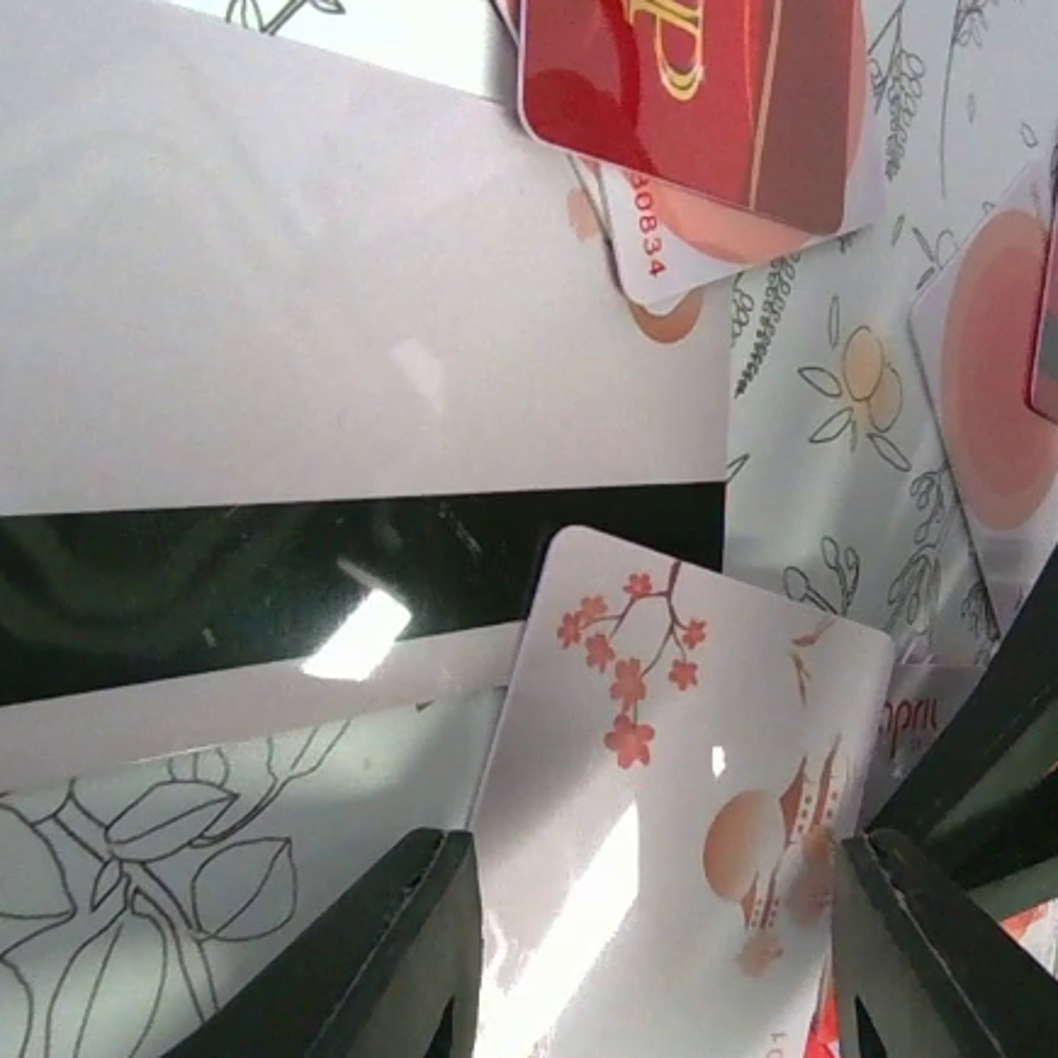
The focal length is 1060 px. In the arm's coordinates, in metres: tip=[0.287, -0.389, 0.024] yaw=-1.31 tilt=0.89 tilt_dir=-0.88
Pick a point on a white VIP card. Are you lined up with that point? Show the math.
White VIP card: pixel (689, 728)
Where the gripper would land if it went straight down: (541, 841)
Gap right in the image ≈ 0.022 m
Gap up in the image ≈ 0.006 m
Image right, in the arm's axes = (cos(yaw), sin(yaw)) = (cos(-1.31), sin(-1.31)) = (0.258, -0.966)
Image up, in the arm's axes = (-sin(yaw), cos(yaw)) = (0.966, 0.258)
Move = gap right · image right + gap up · image up = 0.022 · (0.258, -0.966) + 0.006 · (0.966, 0.258) = (0.011, -0.020) m
Goal = tip + move = (0.287, -0.389) + (0.011, -0.020) = (0.298, -0.409) m
Length of the move = √(0.011² + (-0.020)²) = 0.023 m
Lined up (within 0.02 m)? 0.023 ≥ 0.02, so no
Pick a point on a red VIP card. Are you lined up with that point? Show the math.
Red VIP card: pixel (682, 18)
Where the gripper would land if it went straight down: (541, 841)
Gap right in the image ≈ 0.019 m
Gap up in the image ≈ 0.084 m
Image right, in the arm's axes = (cos(yaw), sin(yaw)) = (cos(-1.31), sin(-1.31)) = (0.258, -0.966)
Image up, in the arm's axes = (-sin(yaw), cos(yaw)) = (0.966, 0.258)
Move = gap right · image right + gap up · image up = 0.019 · (0.258, -0.966) + 0.084 · (0.966, 0.258) = (0.086, 0.003) m
Goal = tip + move = (0.287, -0.389) + (0.086, 0.003) = (0.373, -0.386) m
Length of the move = √(0.086² + 0.003²) = 0.086 m
Lined up (within 0.02 m)? 0.086 ≥ 0.02, so no
